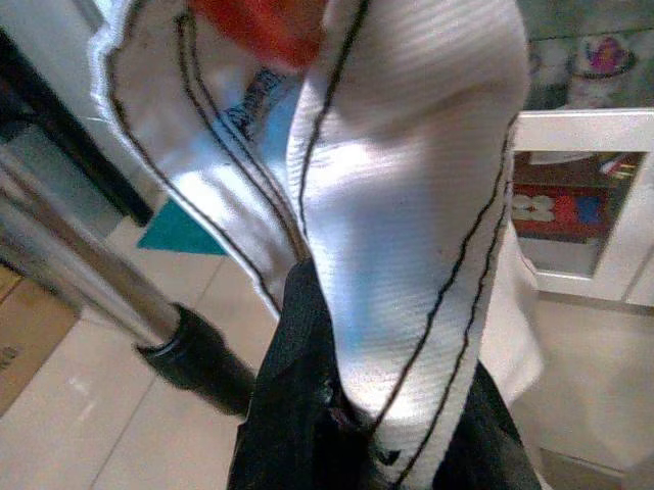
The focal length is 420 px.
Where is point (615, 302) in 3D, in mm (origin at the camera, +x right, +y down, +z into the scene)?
(591, 125, 826)

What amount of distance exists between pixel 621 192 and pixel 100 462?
3.715ft

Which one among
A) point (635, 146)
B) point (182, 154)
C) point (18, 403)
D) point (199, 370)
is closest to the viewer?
point (182, 154)

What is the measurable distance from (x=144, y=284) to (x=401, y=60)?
0.478ft

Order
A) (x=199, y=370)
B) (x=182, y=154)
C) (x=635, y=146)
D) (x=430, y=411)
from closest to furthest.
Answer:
(x=430, y=411) < (x=182, y=154) < (x=199, y=370) < (x=635, y=146)

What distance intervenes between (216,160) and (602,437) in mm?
858

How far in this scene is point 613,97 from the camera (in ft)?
1.92

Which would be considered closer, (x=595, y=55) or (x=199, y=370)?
(x=199, y=370)

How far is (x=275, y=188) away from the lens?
0.12 metres

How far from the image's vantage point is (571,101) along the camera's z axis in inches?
24.66

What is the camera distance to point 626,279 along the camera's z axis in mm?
725

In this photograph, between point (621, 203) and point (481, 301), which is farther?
point (621, 203)

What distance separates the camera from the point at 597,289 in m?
0.79

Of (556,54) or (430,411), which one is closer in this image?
(430,411)

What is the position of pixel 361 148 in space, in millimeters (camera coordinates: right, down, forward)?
(5, -14, 60)

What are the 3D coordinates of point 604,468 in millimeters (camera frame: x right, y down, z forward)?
(466, 378, 680)

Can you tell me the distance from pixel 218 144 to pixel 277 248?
35mm

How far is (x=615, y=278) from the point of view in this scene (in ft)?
2.41

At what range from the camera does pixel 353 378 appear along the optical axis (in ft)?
0.20

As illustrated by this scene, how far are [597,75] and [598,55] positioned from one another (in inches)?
1.03

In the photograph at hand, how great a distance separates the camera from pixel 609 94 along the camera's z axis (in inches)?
23.19

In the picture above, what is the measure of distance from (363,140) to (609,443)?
873 millimetres

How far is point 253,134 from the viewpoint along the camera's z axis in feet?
0.37
